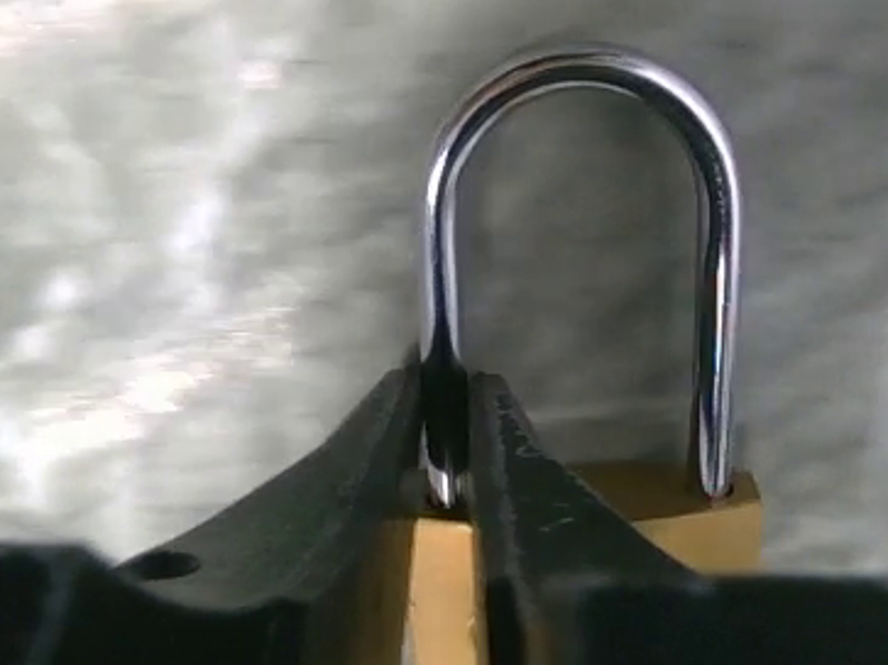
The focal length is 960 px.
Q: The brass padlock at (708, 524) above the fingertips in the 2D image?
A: No.
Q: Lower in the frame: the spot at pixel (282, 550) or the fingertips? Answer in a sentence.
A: In the frame, the spot at pixel (282, 550) appears lower than the fingertips.
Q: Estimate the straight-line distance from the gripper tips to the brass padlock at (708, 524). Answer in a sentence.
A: I'd put it at 45 mm.
